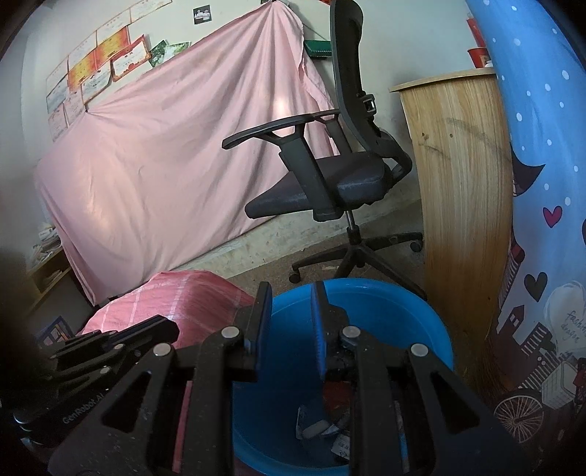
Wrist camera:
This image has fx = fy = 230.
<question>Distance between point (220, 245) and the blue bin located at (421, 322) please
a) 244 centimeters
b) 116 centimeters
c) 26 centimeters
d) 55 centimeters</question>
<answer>b</answer>
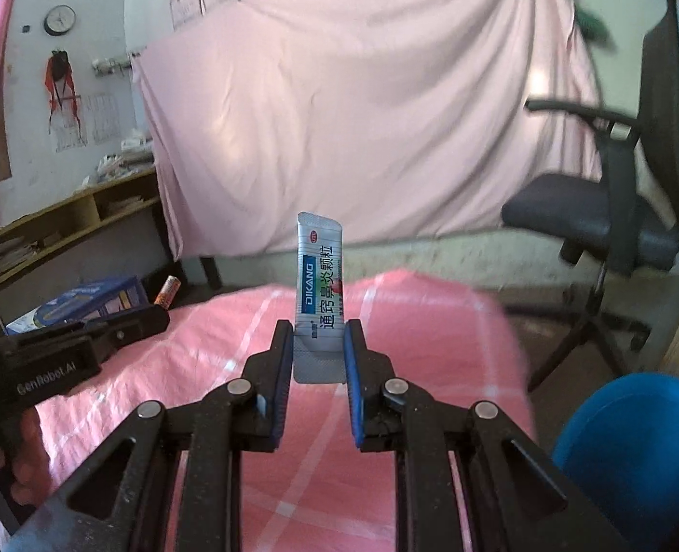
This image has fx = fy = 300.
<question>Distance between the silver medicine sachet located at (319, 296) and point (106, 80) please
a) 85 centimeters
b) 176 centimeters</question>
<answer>b</answer>
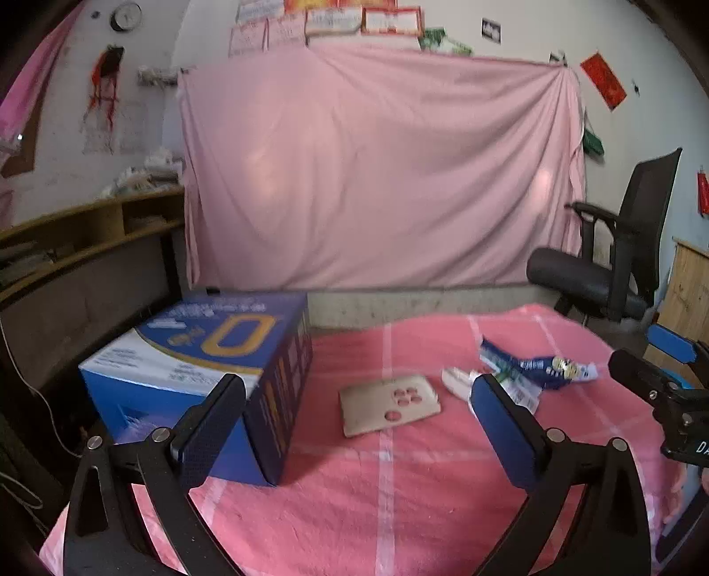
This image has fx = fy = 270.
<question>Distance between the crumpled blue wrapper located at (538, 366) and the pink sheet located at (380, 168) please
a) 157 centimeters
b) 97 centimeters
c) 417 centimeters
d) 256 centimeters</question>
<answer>b</answer>
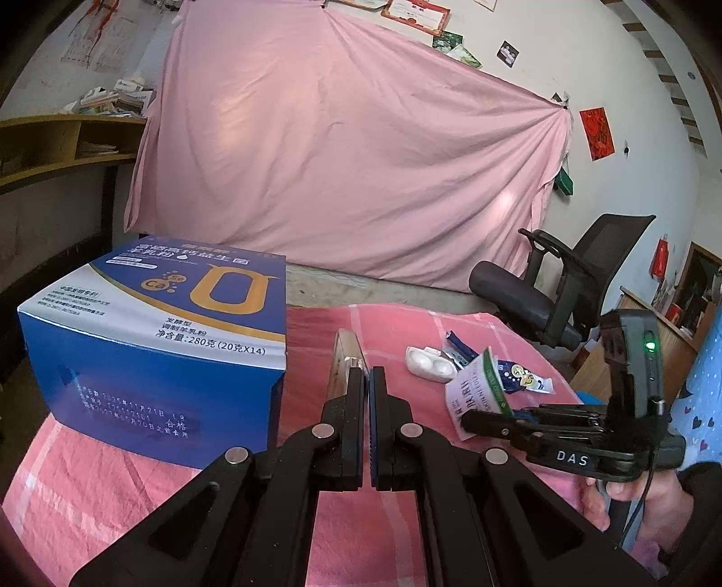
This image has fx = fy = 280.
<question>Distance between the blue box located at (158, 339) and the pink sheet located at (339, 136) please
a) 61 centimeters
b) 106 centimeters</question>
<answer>b</answer>
